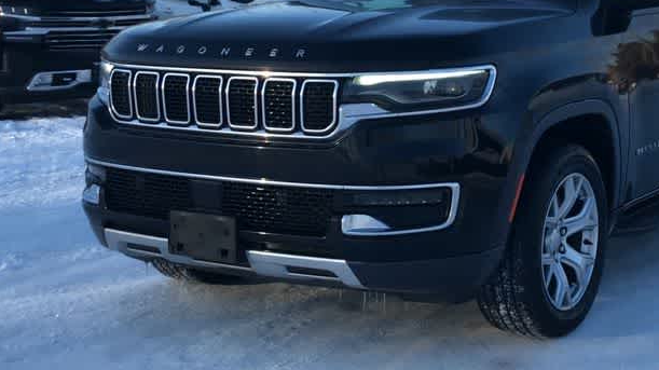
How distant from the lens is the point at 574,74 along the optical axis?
4456 mm

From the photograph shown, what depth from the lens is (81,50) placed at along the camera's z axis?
11.0m

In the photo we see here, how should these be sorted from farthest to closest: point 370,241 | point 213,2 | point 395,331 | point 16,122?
1. point 213,2
2. point 16,122
3. point 395,331
4. point 370,241

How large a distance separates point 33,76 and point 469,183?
757 cm

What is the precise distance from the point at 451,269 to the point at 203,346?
1.16 meters

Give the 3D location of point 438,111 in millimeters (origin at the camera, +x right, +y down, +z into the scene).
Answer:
(386, -260, 3990)

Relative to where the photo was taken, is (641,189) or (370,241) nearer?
(370,241)

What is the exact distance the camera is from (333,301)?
16.9 ft

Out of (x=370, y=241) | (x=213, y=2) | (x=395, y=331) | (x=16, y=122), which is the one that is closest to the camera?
(x=370, y=241)

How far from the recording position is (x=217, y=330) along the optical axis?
4.82m

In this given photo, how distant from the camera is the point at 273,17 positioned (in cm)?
462

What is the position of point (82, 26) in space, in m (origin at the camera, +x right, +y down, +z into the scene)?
(-2.33, -1.51, 11.03)

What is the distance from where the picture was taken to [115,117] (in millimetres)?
4617

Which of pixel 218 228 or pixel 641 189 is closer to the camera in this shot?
pixel 218 228

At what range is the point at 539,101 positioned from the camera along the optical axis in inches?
167

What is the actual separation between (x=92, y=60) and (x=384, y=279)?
24.8 ft

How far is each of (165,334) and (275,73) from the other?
132 centimetres

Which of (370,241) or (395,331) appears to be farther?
(395,331)

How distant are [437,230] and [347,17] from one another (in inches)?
38.6

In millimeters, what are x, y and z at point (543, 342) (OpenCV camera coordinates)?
(877, 648, 4580)

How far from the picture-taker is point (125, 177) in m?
4.54

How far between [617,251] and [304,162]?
2650mm

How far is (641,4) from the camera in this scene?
4.83 meters
